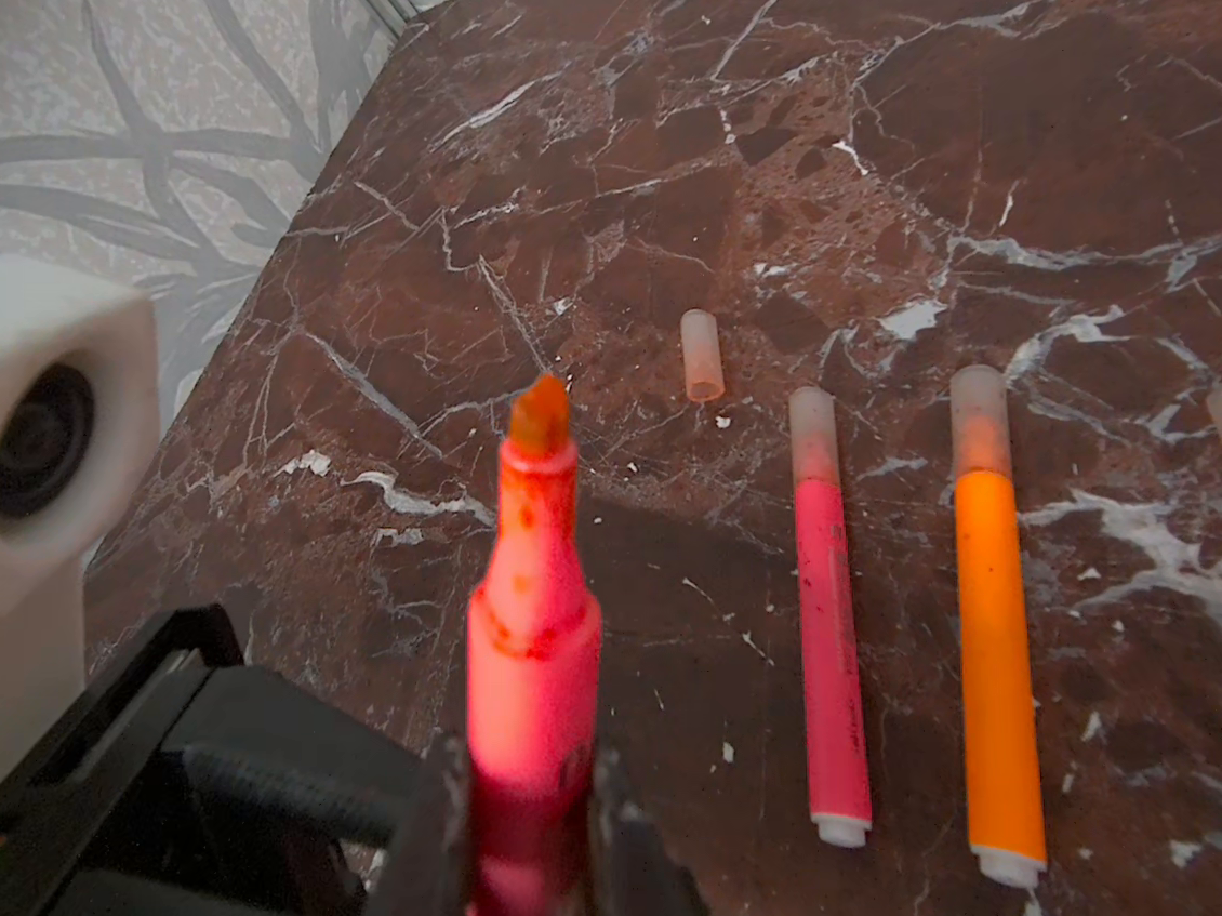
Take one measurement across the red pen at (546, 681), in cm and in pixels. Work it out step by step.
True size: about 1.4 cm
Edge pixels: (467, 681), (597, 681)
Apparent size = 597 - 467 = 130 px
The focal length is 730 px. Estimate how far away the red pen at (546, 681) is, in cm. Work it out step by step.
Distance = focal length * true size / apparent size = 730 * 1.4 / 130 = 7.9 cm
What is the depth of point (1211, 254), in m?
0.226
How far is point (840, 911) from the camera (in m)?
0.197
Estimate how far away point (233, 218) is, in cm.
71.2
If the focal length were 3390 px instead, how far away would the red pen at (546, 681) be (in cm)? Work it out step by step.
Distance = focal length * true size / apparent size = 3390 * 1.4 / 130 = 36.5 cm
